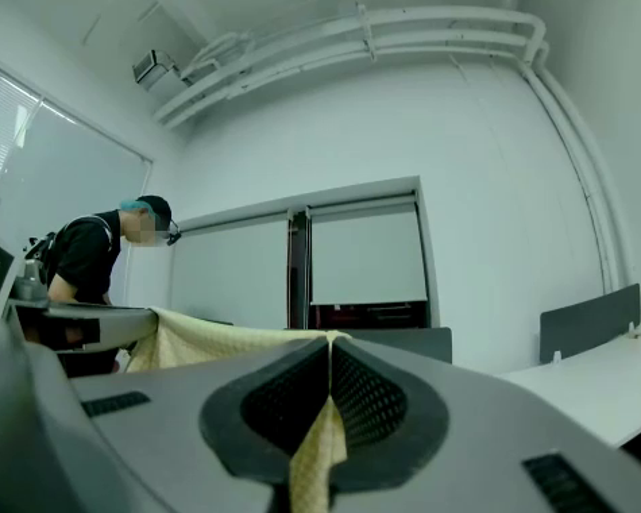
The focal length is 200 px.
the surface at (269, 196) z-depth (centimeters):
127.3
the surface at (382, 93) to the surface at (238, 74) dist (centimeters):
122.1
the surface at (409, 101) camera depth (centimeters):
104.1
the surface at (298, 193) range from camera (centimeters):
119.8
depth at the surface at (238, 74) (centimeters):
130.0
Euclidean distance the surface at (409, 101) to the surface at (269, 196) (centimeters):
111.8
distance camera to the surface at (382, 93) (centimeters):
111.8
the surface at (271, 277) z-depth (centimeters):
132.0
